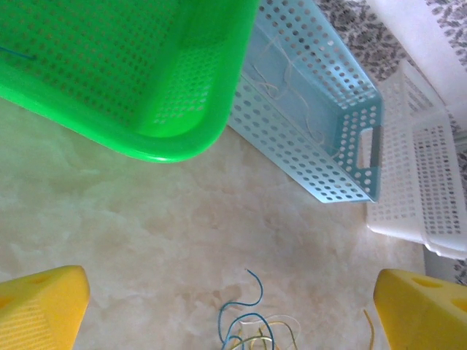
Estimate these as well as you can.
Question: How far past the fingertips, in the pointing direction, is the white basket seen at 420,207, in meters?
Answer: 0.30

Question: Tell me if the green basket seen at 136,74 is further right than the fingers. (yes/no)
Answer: No

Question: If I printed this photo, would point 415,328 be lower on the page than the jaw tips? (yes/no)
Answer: Yes

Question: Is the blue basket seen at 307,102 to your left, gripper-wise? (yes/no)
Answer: No

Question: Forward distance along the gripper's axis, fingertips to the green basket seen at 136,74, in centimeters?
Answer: 23

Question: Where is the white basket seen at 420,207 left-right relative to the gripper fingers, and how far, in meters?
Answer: 0.29 right

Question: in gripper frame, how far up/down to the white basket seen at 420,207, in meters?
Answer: 0.16 down

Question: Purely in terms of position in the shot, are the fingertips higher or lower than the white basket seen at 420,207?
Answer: Lower

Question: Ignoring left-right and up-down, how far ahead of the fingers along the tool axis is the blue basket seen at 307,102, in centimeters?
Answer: 41

